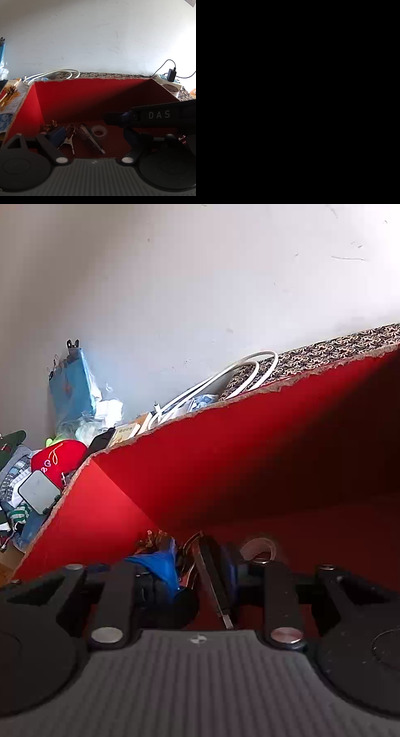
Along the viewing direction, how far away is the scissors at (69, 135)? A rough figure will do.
9 inches

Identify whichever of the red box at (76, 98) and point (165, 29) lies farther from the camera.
point (165, 29)

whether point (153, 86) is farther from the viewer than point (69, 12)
no

